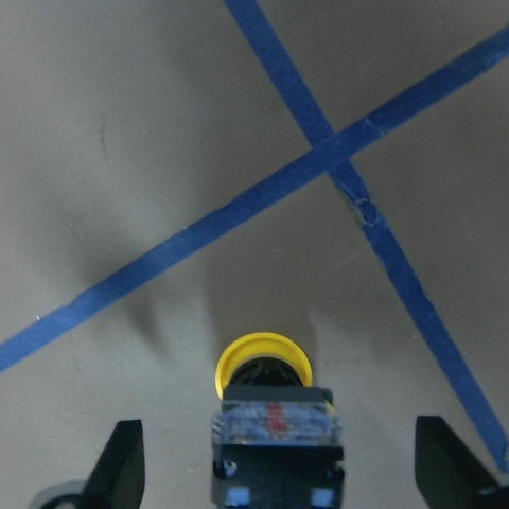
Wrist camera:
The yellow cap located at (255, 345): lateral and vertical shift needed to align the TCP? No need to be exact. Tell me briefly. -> Translate 6 mm left and 18 mm up.
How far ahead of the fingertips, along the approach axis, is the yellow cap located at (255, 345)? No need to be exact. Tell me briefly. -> Around 37 mm to go.
